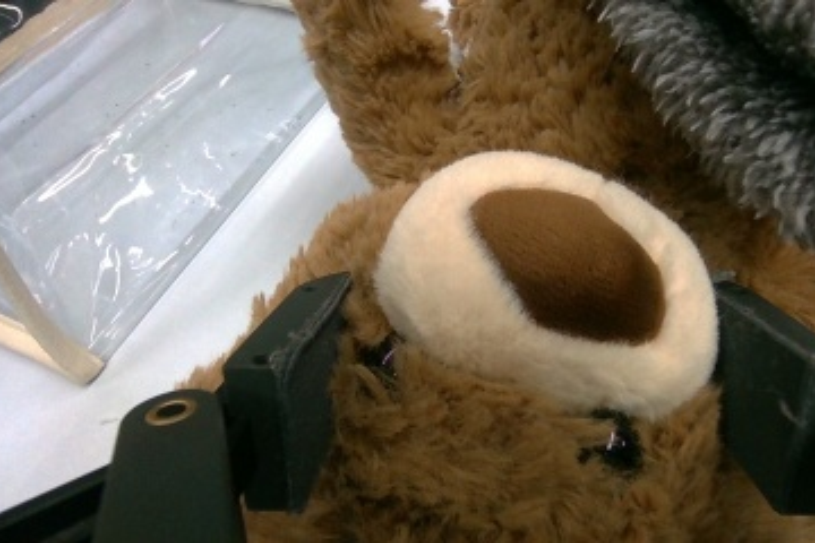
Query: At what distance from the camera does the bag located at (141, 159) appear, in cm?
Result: I'd say 25.6 cm.
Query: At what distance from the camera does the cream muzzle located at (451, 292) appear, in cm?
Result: I'd say 7.6 cm.
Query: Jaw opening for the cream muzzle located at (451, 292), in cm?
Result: About 3.8 cm across.
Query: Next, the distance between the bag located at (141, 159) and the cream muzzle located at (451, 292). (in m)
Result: Estimated: 0.256 m.
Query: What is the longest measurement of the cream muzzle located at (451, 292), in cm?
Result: Looks like 5.5 cm.
